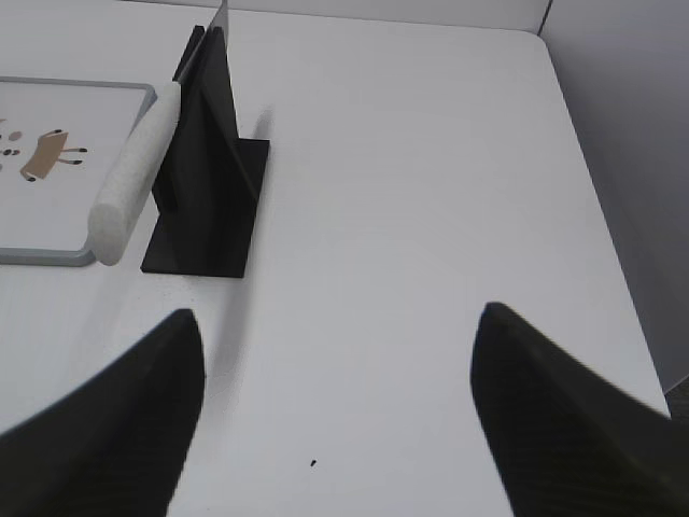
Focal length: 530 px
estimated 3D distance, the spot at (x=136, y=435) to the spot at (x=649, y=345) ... 0.77m.
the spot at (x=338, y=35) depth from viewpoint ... 0.63m.
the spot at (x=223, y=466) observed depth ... 0.33m.
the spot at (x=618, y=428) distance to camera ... 0.07m.
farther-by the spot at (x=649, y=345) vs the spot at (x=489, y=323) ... 0.59m.
